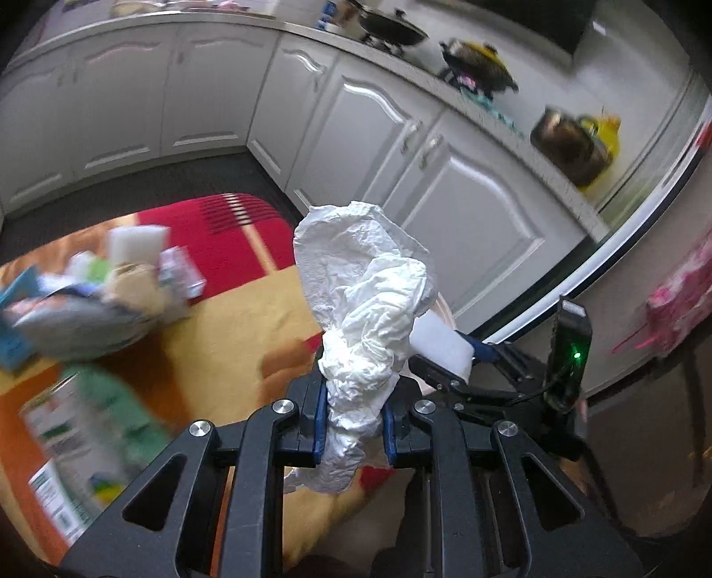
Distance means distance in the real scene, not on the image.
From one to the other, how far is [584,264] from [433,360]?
42.7cm

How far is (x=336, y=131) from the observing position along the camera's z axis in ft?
2.59

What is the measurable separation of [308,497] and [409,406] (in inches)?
6.80

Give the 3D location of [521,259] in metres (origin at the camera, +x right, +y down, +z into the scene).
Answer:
(0.389, -0.073, 0.544)

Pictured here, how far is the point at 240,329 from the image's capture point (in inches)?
9.56

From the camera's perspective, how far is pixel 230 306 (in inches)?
9.89

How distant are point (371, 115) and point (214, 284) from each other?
0.68 metres

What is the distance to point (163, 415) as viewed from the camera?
0.549 ft

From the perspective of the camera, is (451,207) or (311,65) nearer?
(451,207)

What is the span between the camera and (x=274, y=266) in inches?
11.82

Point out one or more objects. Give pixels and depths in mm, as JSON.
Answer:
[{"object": "crumpled white tissue", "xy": [363, 303], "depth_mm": 102}, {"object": "sponge", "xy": [438, 345], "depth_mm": 238}]

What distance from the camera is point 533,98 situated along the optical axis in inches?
26.17

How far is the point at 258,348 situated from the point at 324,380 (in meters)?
0.16

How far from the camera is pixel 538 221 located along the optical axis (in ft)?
1.58

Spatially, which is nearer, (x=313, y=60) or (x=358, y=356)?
(x=358, y=356)

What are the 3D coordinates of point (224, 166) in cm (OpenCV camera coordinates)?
(-62.1, -59.7, 111.6)

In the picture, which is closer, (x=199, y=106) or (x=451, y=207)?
(x=451, y=207)

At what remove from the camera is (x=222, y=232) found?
296 millimetres
